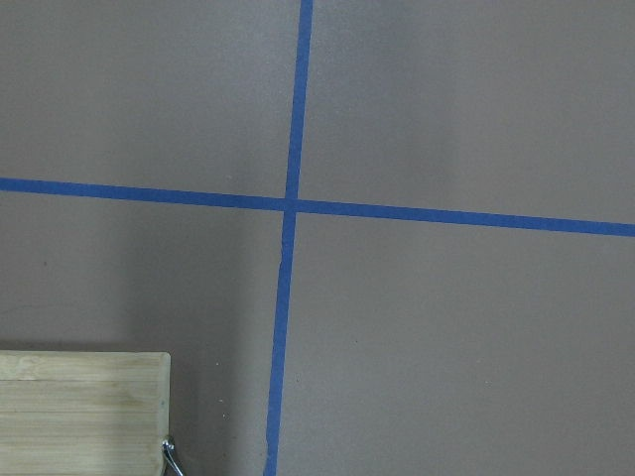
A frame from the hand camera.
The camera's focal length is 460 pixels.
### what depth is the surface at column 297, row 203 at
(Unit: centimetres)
37.3 centimetres.

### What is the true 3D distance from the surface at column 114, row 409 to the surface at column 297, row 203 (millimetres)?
208 millimetres.

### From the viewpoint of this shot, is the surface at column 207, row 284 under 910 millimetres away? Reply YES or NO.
YES.

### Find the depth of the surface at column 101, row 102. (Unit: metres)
0.370 metres.

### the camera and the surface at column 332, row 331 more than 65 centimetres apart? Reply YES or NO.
NO.

